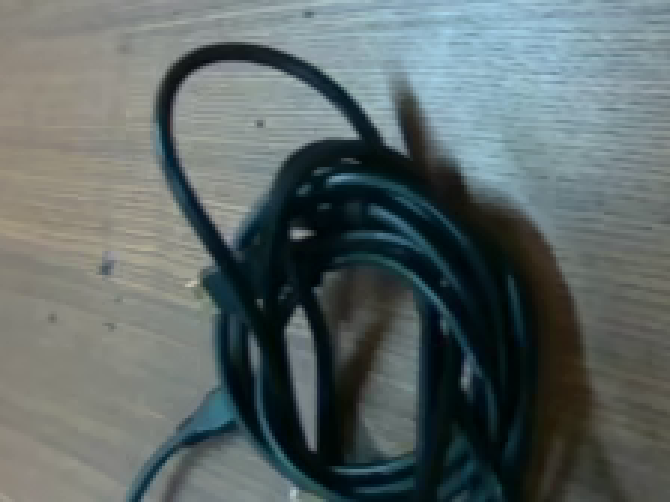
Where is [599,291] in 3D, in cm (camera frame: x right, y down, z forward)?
(6.6, 1.0, 24.1)

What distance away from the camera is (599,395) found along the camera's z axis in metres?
0.241

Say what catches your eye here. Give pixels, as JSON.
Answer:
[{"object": "cables", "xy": [381, 369]}]

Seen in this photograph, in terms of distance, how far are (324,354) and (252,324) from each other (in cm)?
3.3

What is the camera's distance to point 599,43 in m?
0.243

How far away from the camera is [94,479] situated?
1.344ft

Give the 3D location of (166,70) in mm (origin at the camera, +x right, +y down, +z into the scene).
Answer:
(-65, -70, 378)

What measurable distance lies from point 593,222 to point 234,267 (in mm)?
103

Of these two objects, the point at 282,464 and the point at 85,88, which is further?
the point at 85,88

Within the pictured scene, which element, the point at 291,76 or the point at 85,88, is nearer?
the point at 291,76

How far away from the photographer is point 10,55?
1.548 feet

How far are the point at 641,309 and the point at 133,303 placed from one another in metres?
0.220

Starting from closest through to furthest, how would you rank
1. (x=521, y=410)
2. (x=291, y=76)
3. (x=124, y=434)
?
(x=521, y=410) < (x=291, y=76) < (x=124, y=434)

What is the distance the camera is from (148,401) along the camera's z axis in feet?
1.252

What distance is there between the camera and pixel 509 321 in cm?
25.0

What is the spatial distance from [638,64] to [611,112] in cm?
1.3

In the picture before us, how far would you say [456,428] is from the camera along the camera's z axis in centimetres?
24.6

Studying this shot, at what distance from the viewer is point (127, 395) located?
39.2 cm
